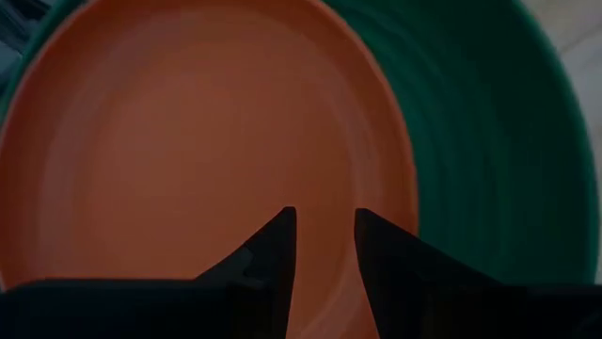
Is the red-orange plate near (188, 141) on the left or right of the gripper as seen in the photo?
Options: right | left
left
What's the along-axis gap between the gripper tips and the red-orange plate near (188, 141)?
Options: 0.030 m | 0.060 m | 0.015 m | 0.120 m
0.060 m
